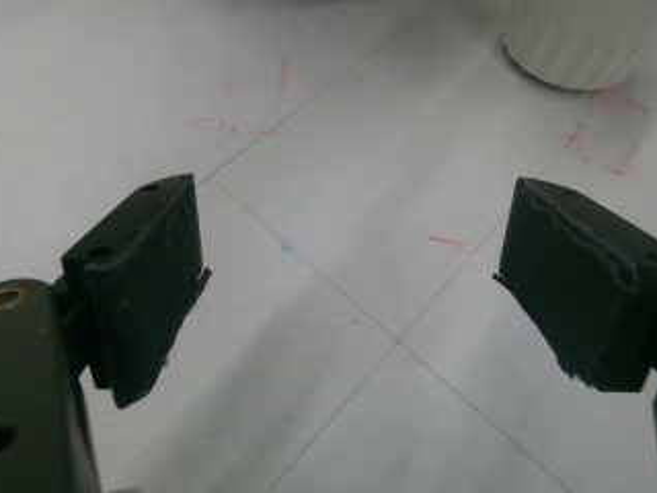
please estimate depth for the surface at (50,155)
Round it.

0.17 m

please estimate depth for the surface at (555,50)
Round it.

0.18 m

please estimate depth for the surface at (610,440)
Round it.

0.13 m

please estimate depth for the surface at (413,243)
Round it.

0.16 m

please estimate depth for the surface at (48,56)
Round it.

0.20 m

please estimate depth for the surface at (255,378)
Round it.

0.14 m

